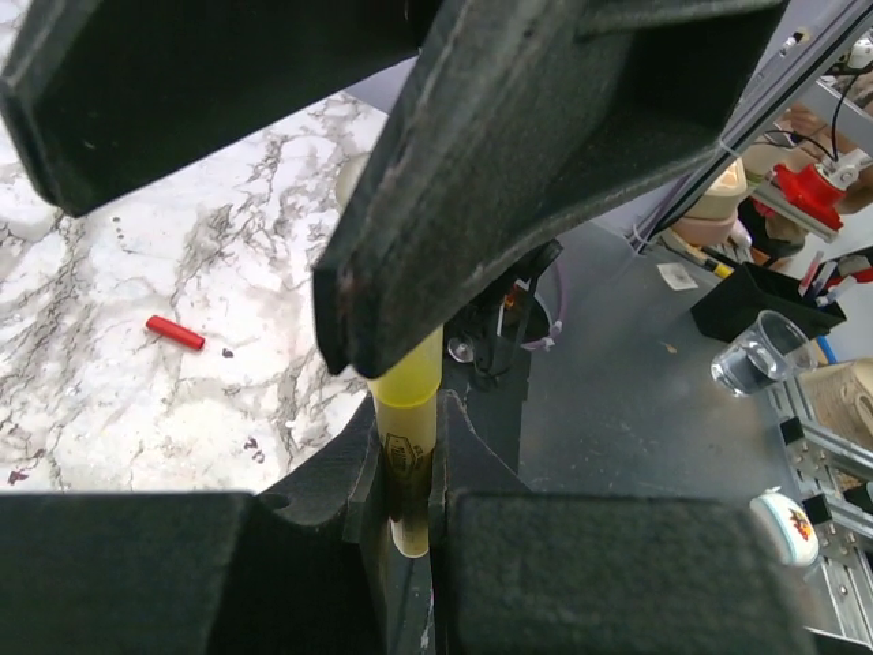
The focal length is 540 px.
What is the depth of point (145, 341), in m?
0.40
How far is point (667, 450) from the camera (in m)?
0.58
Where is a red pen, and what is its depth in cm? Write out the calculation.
Position in the image: (156, 324)
Edge pixels: (148, 319), (203, 346)
Span in the image = √((203 - 148)² + (346 - 319)²) = 61 px
Actual span ≈ 4.5 cm
Depth = focal length · actual span / span in the image = 540 · 4.5 / 61 = 39.8 cm
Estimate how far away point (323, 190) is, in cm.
58.3
